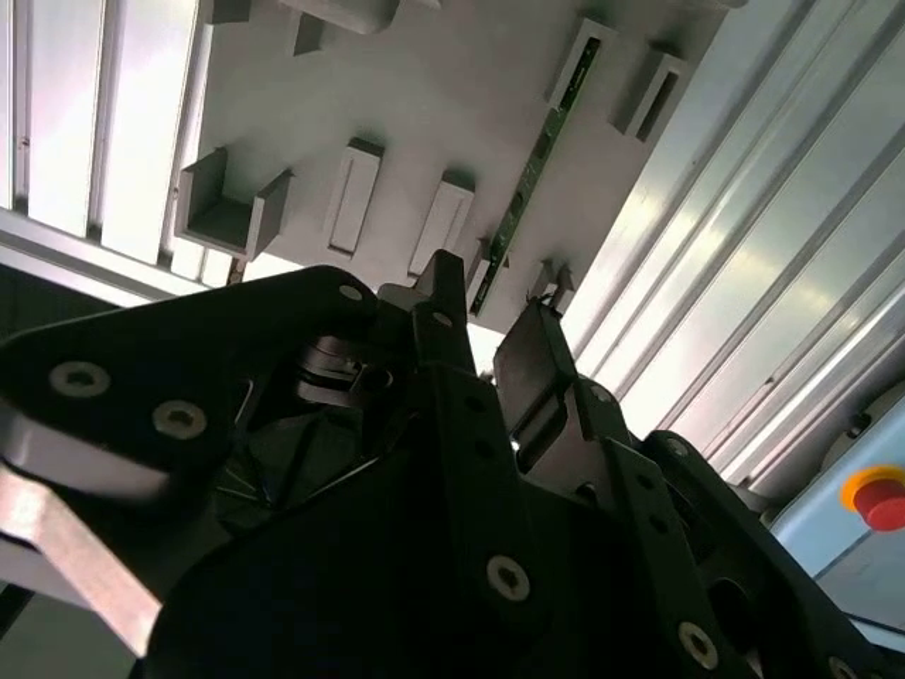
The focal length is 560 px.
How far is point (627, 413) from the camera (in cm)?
35.7
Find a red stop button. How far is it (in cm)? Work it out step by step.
Position in the image: (878, 498)
Edges: (878, 480), (878, 531)
Span in the image = 531 - 480 = 51 px
True span ≈ 2.9 cm
Distance = focal length * true span / span in the image = 560 * 2.9 / 51 = 31.8 cm
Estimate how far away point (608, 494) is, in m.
0.090
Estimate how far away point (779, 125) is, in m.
0.263
